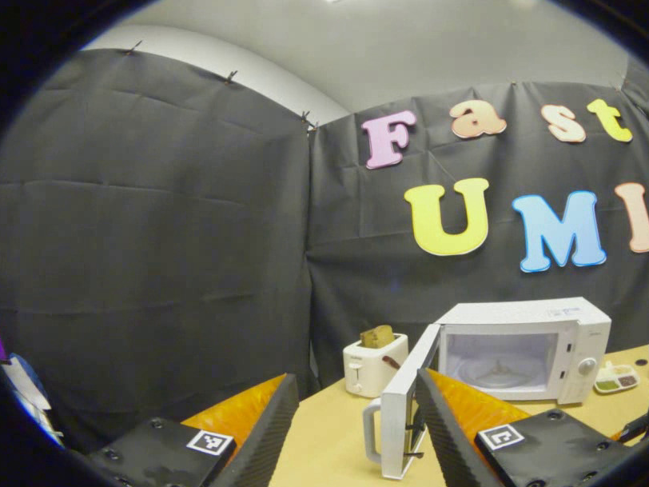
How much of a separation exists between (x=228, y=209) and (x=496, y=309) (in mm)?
1002

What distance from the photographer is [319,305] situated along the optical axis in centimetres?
117.1

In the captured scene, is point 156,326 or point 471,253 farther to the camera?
point 471,253

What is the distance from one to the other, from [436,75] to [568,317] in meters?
2.735

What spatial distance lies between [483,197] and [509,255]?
0.890 feet

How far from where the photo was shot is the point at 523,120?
2.317 feet

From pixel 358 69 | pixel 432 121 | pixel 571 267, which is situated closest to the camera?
pixel 571 267

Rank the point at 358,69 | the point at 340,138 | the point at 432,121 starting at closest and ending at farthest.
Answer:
the point at 432,121
the point at 340,138
the point at 358,69

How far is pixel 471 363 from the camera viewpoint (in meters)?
0.478

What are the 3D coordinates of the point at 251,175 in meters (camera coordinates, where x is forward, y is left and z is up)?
(1.065, 0.327, 0.341)

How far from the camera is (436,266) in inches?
35.17

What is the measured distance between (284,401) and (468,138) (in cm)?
119.6

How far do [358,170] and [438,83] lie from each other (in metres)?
1.987

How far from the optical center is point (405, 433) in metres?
0.230

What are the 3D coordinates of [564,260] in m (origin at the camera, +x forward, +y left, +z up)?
(0.600, -0.836, -0.047)

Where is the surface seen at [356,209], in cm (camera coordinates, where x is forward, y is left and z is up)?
(116.7, -14.4, 18.2)

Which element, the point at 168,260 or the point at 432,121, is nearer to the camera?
the point at 168,260

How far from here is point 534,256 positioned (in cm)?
67.8

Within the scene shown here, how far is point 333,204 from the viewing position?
1225 millimetres

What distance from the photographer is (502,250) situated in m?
0.755

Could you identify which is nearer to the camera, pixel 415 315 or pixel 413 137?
pixel 415 315

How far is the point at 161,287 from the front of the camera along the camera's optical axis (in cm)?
69.0

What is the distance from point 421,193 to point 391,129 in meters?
0.486
